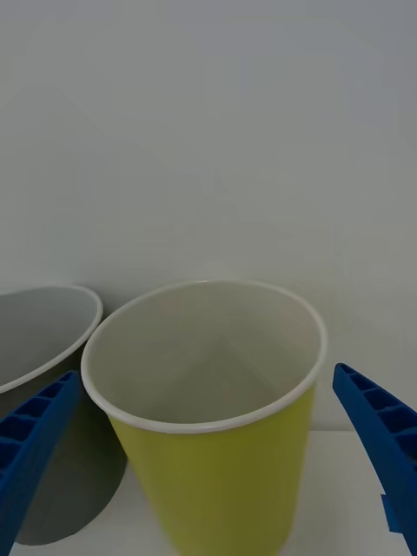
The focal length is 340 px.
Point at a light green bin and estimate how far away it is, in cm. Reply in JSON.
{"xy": [218, 486], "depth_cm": 25.0}
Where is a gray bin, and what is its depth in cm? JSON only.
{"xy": [82, 473], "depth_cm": 35.4}
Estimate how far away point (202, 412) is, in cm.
42.9
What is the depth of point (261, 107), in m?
0.31
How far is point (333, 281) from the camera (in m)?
0.36
